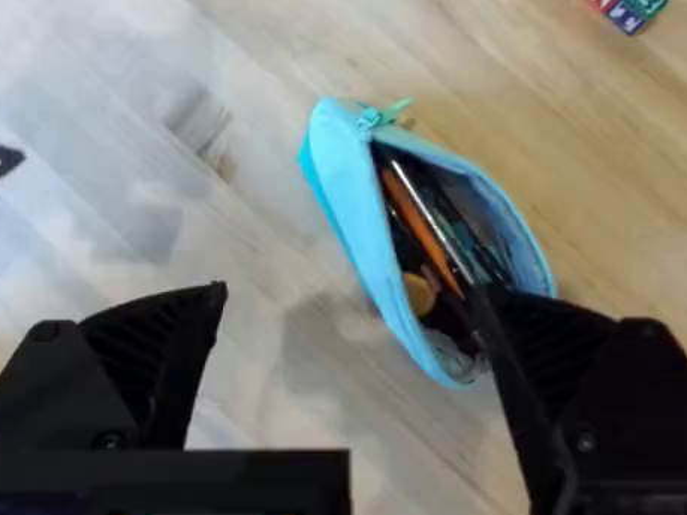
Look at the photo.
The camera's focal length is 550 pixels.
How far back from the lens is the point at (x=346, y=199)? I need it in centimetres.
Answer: 39.8
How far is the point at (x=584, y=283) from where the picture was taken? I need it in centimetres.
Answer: 43.9
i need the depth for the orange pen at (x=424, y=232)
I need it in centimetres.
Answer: 40.5
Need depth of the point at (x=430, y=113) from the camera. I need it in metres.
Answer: 0.452
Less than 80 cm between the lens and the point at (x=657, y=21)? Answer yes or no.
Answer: Yes
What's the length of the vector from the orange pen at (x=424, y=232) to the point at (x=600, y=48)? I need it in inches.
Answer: 8.8
